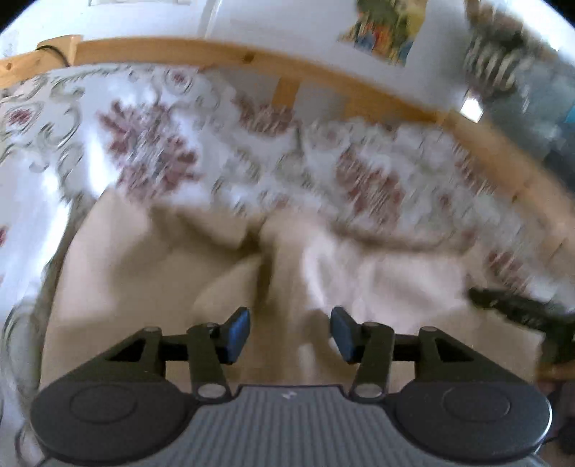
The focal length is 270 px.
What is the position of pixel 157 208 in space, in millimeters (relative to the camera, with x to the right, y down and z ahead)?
(-126, -39, 229)

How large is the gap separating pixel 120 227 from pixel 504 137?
885mm

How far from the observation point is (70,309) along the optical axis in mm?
123

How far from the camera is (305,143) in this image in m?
0.481

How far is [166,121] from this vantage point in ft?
1.089

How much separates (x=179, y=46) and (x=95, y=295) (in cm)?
49.7

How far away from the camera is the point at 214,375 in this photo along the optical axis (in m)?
0.067

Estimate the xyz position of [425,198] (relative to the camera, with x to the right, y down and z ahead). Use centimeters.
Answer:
(27.8, -10.8, 50.6)

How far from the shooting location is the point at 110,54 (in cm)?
32.4

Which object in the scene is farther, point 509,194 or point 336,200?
point 509,194

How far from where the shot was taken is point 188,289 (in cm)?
20.6

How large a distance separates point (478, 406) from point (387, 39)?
2.680 feet

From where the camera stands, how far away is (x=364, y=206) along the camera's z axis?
0.430 m

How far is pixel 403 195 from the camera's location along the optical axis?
1.593ft

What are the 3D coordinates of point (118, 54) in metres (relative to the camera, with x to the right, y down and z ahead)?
(-0.336, -0.379, 0.331)

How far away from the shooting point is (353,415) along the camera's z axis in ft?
0.167

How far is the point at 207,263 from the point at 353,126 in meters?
0.527

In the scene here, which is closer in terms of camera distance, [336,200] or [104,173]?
[104,173]

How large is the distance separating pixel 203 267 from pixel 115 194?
0.104 m

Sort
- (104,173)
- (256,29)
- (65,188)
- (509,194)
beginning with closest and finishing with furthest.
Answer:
(65,188) → (104,173) → (256,29) → (509,194)

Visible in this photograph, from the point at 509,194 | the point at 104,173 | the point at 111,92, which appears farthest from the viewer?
the point at 509,194

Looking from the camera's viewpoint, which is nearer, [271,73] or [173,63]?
[173,63]

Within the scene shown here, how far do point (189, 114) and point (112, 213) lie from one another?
0.897 feet
